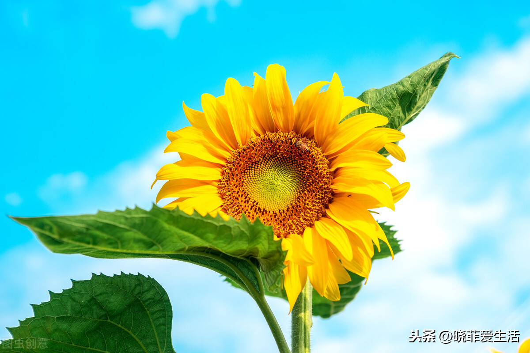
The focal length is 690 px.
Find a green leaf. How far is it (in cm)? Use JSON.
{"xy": [167, 241], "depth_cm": 43.1}
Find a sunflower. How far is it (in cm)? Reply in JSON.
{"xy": [290, 172], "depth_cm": 53.7}
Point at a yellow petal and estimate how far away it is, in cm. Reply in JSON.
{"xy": [328, 111], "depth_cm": 50.8}
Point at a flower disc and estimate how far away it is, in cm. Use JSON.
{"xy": [277, 182], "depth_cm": 53.6}
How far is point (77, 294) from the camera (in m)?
0.517
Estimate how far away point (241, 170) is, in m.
0.536
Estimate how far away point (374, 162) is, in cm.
48.9
